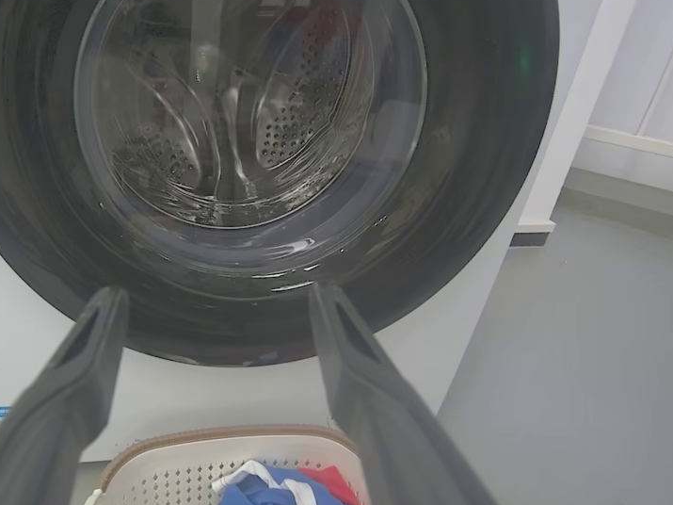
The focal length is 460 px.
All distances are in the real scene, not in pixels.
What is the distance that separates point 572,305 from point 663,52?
1.018m

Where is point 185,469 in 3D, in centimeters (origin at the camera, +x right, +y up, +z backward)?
(-17.0, -24.9, -49.5)

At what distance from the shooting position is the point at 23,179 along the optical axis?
335 millimetres

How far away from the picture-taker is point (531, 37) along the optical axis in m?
0.391

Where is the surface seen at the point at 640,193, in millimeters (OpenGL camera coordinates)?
(1010, 196, -1766)

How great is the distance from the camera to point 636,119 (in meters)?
1.755

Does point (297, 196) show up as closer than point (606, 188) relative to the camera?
Yes

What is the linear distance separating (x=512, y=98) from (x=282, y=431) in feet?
1.322

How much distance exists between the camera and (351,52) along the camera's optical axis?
0.417 meters

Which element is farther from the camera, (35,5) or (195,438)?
(195,438)

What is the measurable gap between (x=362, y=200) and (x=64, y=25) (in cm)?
30.6

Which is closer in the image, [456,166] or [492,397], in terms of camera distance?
[456,166]

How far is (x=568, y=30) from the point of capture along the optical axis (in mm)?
452

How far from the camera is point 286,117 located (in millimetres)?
447

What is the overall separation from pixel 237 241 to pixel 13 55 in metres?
0.264

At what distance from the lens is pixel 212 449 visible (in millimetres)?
501

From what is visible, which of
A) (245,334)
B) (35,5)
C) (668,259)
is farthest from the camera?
(668,259)

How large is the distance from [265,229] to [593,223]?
1.396 meters

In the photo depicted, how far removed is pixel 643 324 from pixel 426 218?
894 mm

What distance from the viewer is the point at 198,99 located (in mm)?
411

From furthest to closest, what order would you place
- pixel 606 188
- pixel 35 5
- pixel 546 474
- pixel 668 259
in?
1. pixel 606 188
2. pixel 668 259
3. pixel 546 474
4. pixel 35 5

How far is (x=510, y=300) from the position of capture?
1137mm

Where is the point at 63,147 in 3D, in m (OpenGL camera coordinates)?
(-0.230, 0.090, -0.357)
